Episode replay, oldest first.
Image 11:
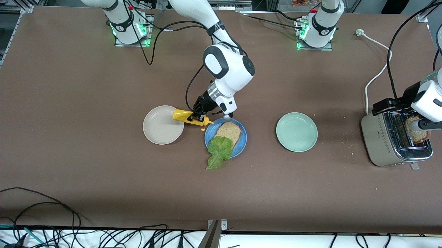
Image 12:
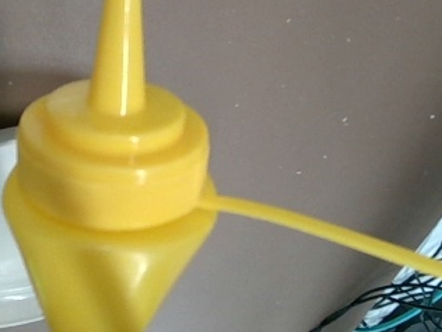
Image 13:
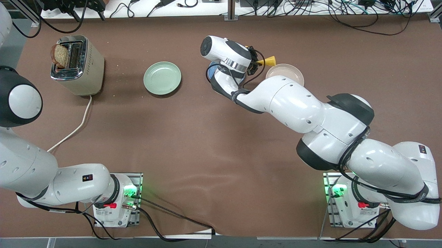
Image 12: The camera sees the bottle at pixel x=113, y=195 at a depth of 10 cm.
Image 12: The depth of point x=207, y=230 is 11 cm.
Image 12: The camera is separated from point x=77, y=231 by 10 cm.
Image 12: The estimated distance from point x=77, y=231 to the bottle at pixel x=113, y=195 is 1 cm.
